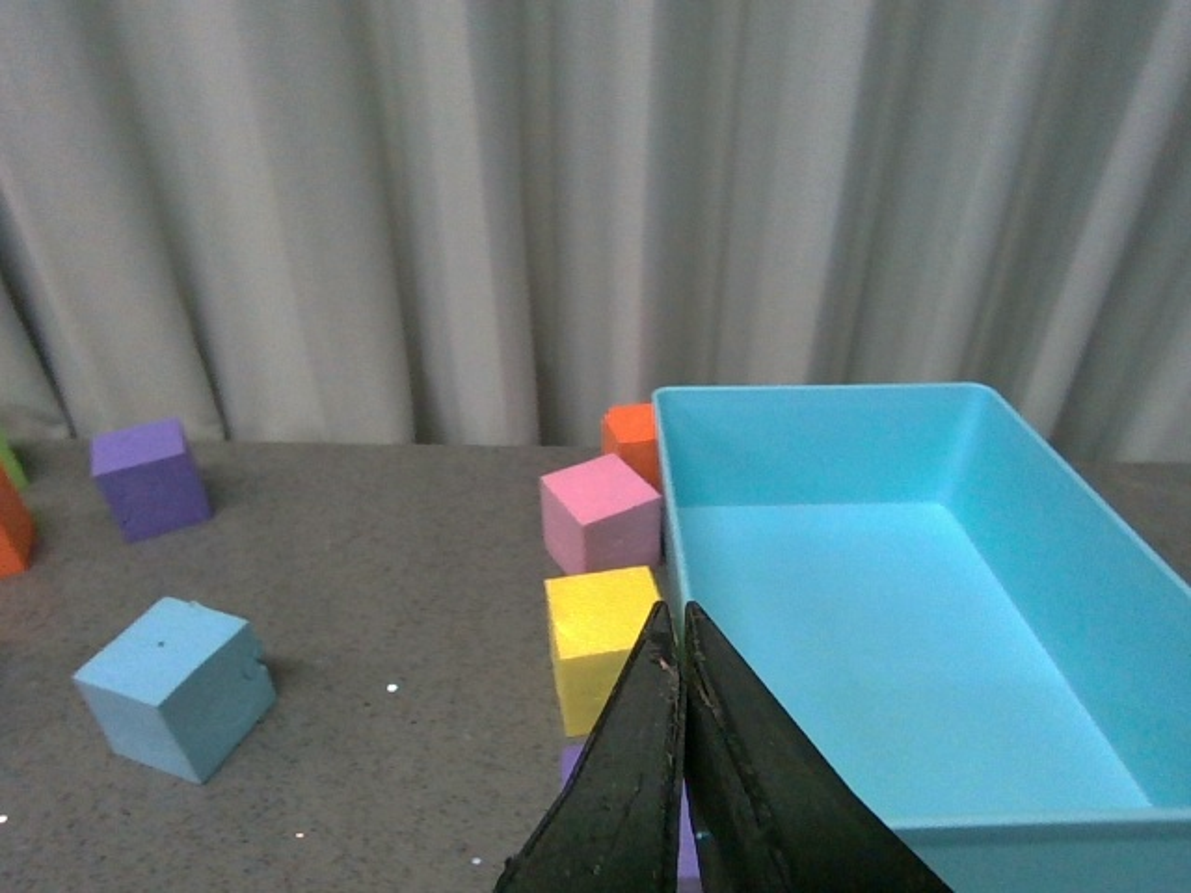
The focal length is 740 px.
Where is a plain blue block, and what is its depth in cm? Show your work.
Pixel: (179, 687)
Opposite edges: (113, 750), (252, 629)
Size in pixels = √((252 − 113)² + (750 − 629)²) = 184 px
Physical size ≈ 9.6 cm
Distance from the camera = focal length × physical size / size in pixels = 740 × 9.6 / 184 = 38.6 cm
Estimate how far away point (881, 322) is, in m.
0.64
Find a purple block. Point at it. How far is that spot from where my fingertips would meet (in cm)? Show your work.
Where the fingertips would meet: at (654, 622), depth ≈ 10.0 cm
Purple block: at (142, 466), depth ≈ 52.6 cm
Forward = object depth − fingertip depth = 52.6 − 10.0 = 42.6 cm
Right of the fingertips ≈ -33.3 cm
Down from the fingertips ≈ -1.5 cm
Straight-line distance = √(forward² + right² + down²) = √(42.6² + (-33.3)² + (-1.5)²) = 54.1 cm
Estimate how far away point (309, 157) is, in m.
0.54
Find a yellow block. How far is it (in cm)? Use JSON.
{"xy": [598, 609], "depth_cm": 39.7}
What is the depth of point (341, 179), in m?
0.55
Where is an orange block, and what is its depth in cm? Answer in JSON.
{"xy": [629, 428], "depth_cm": 55.4}
